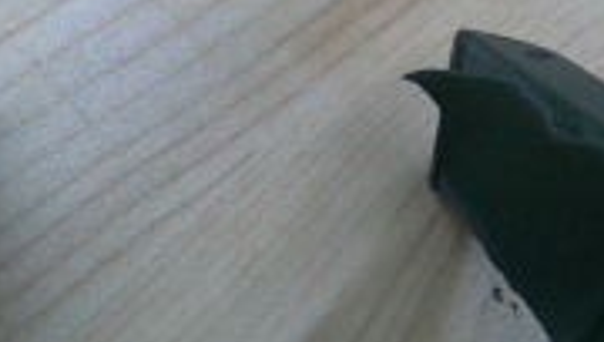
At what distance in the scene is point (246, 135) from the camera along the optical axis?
11.1 centimetres

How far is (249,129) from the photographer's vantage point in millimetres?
111

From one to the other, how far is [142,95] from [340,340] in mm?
45

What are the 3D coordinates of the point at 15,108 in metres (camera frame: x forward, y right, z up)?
(0.104, -0.043, 0.009)

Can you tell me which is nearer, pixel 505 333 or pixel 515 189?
pixel 515 189

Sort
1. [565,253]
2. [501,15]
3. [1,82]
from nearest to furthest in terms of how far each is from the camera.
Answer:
[565,253]
[1,82]
[501,15]

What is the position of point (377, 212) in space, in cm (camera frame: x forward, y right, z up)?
(11.2, 1.0, -0.6)

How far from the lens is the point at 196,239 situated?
10.4cm

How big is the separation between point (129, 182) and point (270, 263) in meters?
0.02

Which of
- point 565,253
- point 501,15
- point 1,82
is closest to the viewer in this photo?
point 565,253

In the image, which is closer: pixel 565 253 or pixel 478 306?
pixel 565 253

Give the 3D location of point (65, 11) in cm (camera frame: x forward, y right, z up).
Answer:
(11.1, -3.8, 2.5)

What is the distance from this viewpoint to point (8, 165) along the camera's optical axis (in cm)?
10.1

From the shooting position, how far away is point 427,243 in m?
0.11

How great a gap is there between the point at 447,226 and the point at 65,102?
5.9 cm

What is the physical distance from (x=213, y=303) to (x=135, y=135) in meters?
0.03

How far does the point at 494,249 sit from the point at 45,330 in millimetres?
58

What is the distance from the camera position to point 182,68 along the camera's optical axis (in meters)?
0.11

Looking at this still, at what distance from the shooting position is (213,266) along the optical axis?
0.340 ft

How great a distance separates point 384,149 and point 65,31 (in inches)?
2.07

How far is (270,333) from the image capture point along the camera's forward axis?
103 mm

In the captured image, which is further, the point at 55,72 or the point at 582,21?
the point at 582,21

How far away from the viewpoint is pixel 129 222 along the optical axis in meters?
0.10
